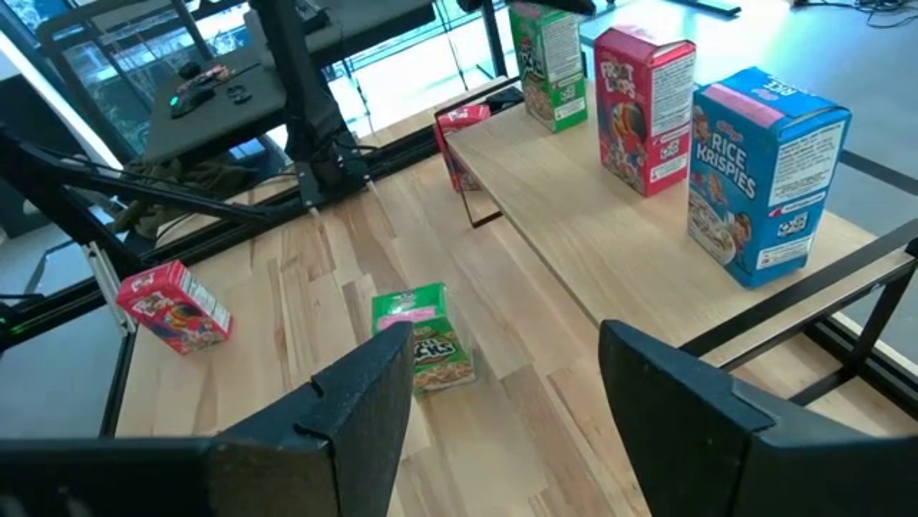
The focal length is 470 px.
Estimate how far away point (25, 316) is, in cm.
78.2
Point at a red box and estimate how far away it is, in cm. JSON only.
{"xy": [646, 66], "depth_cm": 32.7}
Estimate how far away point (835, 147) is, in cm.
24.4
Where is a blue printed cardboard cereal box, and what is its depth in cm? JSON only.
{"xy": [769, 129], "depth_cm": 23.9}
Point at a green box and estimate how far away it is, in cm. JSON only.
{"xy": [542, 26], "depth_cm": 43.3}
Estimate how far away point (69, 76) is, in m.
1.522
